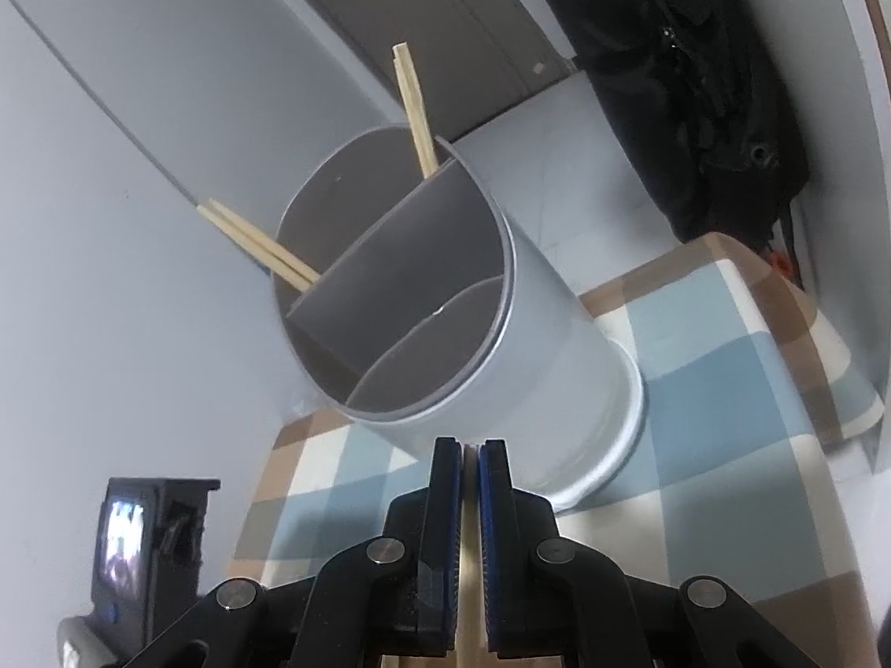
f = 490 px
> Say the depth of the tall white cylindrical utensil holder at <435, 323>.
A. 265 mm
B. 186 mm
B
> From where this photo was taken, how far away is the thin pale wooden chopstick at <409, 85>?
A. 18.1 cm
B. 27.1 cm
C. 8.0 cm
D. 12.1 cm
A
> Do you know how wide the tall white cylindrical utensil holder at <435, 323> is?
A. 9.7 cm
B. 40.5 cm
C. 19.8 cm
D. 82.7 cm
A
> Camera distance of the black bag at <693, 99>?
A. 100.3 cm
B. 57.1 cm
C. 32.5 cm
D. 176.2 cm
C
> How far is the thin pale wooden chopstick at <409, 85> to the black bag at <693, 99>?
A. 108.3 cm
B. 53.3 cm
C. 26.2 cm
C
